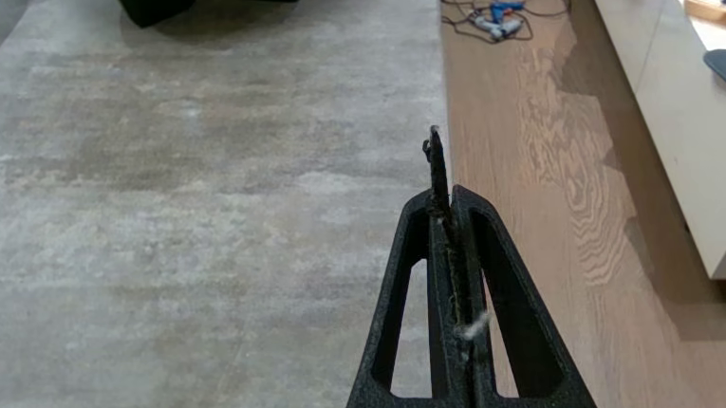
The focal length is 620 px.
farthest of the surface at column 379, row 17 and the wood floor at column 604, row 336 ... surface at column 379, row 17
closest between the surface at column 270, row 252 and the surface at column 287, row 67 ... surface at column 270, row 252
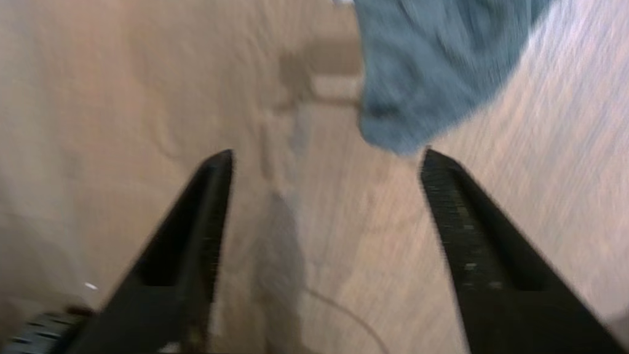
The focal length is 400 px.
farthest of the cloth at column 444, row 51 and the surface at column 167, row 99 ... surface at column 167, row 99
closest between the surface at column 363, row 193 and the surface at column 326, row 51 ... surface at column 326, row 51
